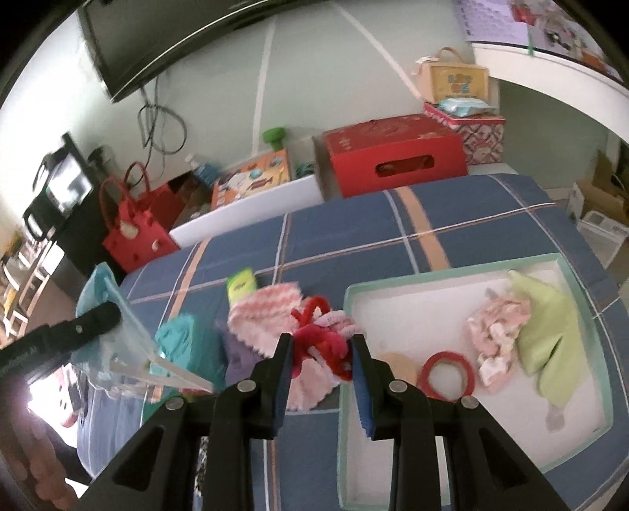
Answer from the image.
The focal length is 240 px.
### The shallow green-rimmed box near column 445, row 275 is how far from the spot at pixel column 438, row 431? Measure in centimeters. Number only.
21.4

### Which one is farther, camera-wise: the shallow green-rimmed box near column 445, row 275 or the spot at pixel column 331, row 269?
spot at pixel column 331, row 269

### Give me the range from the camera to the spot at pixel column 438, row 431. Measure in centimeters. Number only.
6.3

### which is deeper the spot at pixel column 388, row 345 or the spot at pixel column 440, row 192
spot at pixel column 440, row 192

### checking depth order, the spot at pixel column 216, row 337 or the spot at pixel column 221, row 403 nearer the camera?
spot at pixel column 221, row 403

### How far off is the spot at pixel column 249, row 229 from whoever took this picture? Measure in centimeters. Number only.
47.9

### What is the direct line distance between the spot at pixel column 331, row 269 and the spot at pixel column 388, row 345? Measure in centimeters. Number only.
13.9

